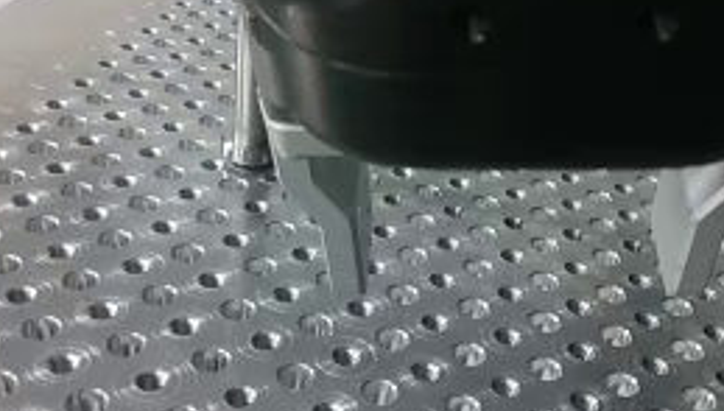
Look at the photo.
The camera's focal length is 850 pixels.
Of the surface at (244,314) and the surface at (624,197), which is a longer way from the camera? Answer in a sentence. The surface at (624,197) lies farther out.
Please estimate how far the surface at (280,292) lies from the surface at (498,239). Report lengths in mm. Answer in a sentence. They're about 74 mm apart.
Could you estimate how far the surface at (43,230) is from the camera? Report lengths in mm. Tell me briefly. Roughly 247 mm from the viewpoint.
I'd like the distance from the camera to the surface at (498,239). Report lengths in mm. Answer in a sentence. The camera is 265 mm from the surface at (498,239).
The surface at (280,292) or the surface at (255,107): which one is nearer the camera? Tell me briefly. The surface at (280,292), it seems.
